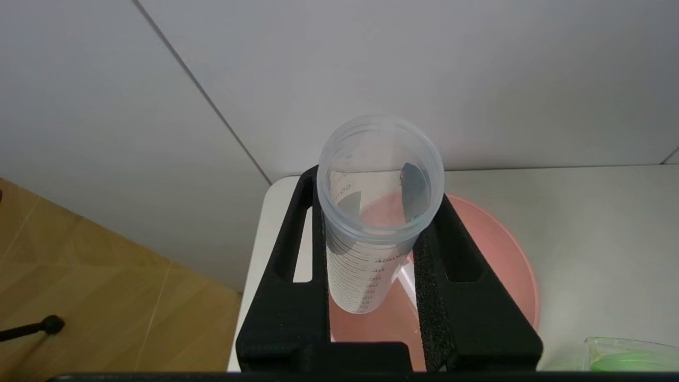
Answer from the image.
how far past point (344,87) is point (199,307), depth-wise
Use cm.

Approx. 91.8 cm.

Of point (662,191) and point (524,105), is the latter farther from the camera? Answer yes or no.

No.

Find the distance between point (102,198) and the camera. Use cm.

Approx. 48.2 cm.

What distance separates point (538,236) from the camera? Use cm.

Approx. 31.4 cm.

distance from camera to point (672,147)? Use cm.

Approx. 29.5 cm.

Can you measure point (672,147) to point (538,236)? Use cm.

Approx. 13.3 cm.

